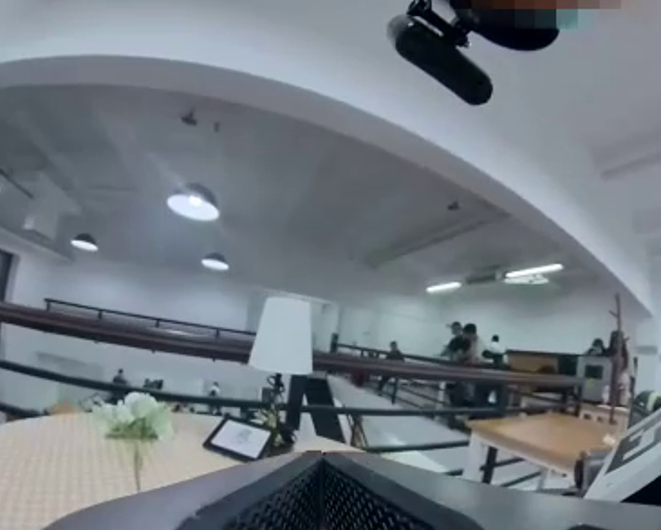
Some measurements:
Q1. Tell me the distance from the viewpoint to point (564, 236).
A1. 188.9 cm

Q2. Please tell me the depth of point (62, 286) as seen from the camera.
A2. 422.0 cm

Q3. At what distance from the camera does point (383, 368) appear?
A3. 111.0 cm

